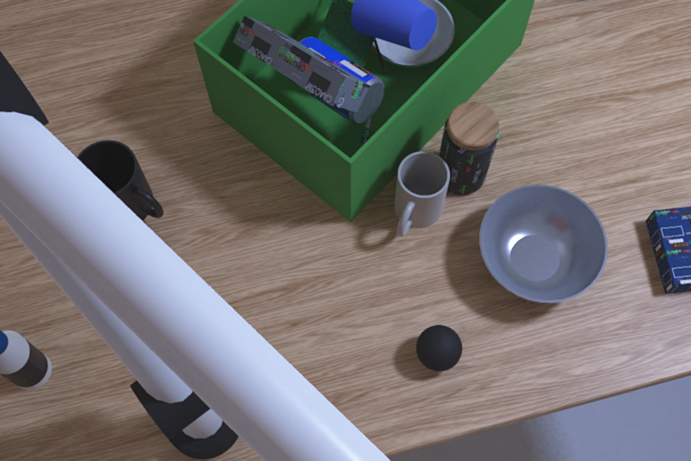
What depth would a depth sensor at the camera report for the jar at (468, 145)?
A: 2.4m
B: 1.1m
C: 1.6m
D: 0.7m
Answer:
B
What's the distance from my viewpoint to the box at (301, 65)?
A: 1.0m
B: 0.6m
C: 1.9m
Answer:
A
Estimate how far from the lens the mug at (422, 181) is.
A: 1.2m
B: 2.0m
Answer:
A
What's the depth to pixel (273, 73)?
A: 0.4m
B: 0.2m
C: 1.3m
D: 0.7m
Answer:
C
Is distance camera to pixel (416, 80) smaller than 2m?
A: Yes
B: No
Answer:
A
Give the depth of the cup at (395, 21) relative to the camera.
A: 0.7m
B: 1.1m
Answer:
B
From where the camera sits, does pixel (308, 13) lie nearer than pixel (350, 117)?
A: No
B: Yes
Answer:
A
